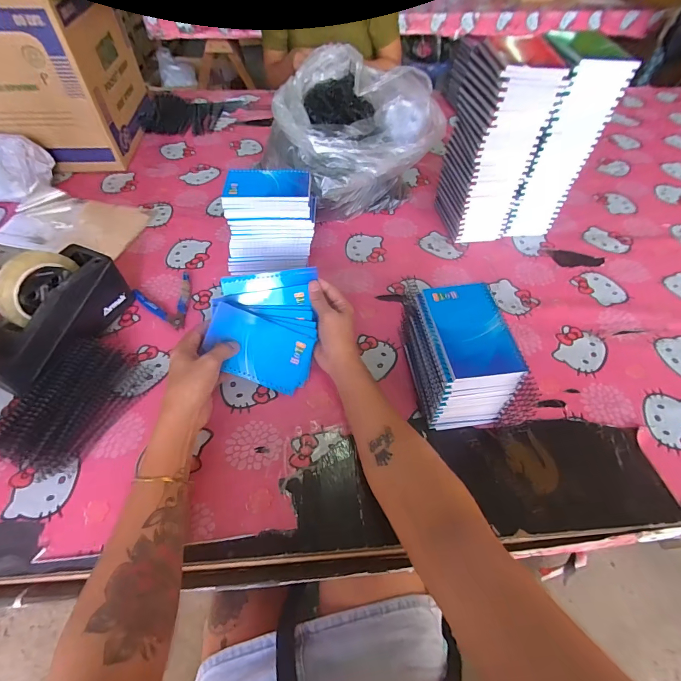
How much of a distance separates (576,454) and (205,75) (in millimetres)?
2459

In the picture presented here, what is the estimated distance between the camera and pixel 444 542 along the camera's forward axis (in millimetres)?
314

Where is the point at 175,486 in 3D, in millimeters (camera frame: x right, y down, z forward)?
(-163, 144, 369)

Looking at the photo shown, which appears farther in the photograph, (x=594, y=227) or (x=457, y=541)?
(x=594, y=227)

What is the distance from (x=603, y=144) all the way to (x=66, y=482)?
1319 mm

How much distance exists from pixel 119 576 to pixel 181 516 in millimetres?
73

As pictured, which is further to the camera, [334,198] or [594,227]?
[594,227]

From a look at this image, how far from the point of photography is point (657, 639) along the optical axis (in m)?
1.093

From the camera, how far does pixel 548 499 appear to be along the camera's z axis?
43.1cm

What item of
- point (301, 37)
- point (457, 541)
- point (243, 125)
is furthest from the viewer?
point (301, 37)

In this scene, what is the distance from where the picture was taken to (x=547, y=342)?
0.564 meters

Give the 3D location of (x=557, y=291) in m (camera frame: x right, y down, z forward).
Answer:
(0.367, -0.084, 0.633)

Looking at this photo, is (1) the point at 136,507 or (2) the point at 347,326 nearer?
(1) the point at 136,507

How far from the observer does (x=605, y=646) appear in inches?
43.99

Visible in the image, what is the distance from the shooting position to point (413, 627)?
45.5 centimetres

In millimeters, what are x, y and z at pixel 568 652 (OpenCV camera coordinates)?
(140, 193, 231)

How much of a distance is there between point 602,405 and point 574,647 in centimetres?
35.8

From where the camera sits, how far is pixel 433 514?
13.37 inches

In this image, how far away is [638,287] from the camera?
638 millimetres

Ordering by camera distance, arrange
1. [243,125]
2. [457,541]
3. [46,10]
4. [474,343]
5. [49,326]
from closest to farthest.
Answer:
[457,541] < [474,343] < [49,326] < [46,10] < [243,125]

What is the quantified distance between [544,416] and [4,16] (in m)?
1.063

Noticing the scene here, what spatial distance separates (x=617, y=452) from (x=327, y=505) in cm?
36.5

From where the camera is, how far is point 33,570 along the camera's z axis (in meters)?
0.384
